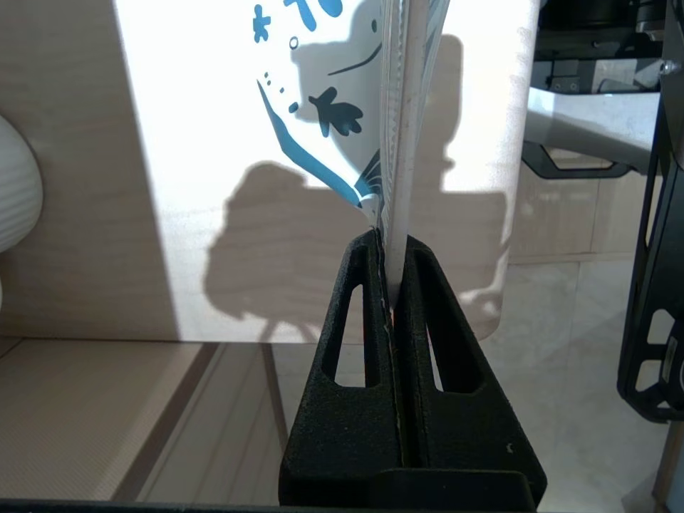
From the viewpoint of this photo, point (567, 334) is 1.16 m away.
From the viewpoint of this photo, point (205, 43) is 0.23 m away.
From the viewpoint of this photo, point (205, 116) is 0.24 m away.
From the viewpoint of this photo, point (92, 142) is 0.25 m away.
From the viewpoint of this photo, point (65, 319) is 0.30 m away.
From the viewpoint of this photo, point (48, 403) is 0.25 m away.
